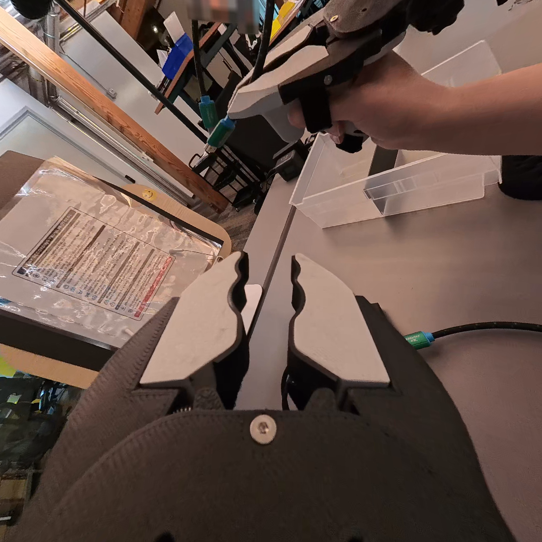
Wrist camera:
Give the range difference of pixel 167,26 relative to the counter at pixel 410,264.
Answer: 1.36 meters
Please verify whether the lens is less than 1.5 meters from pixel 41,33. True or false?
Answer: False
Q: distance between pixel 226,397 and the counter at pixel 410,264?
Answer: 0.38 meters
